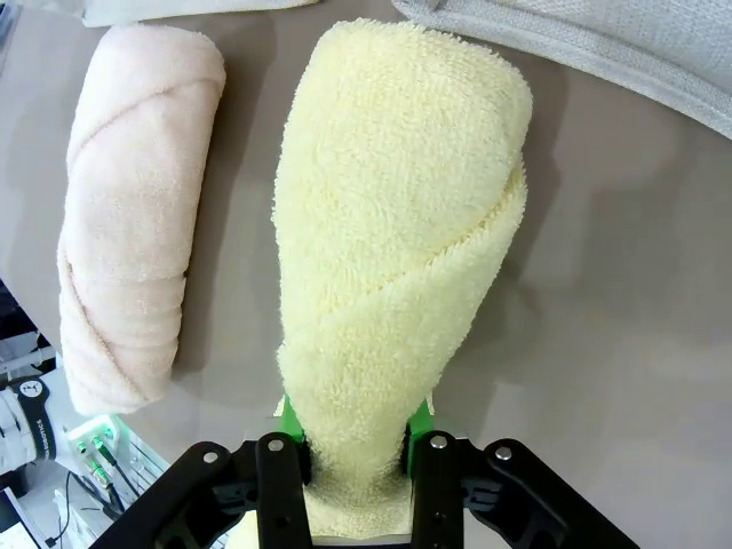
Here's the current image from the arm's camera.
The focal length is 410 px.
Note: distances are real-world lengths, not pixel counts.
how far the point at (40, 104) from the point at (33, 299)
211 mm
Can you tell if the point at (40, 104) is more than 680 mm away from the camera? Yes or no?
no
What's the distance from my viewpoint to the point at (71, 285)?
177 mm
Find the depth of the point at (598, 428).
152 mm
